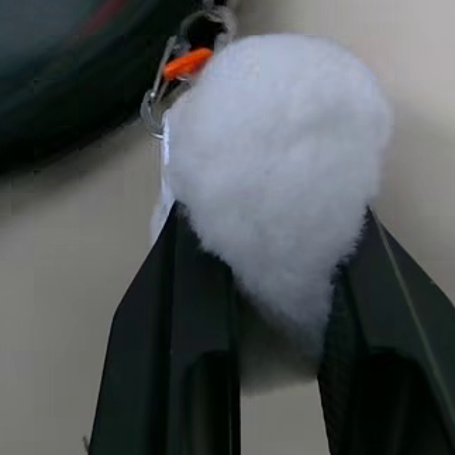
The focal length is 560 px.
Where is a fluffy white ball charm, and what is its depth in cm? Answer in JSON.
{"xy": [278, 137], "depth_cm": 6.6}
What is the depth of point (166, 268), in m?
0.07
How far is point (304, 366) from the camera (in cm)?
7.4
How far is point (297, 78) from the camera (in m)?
0.07
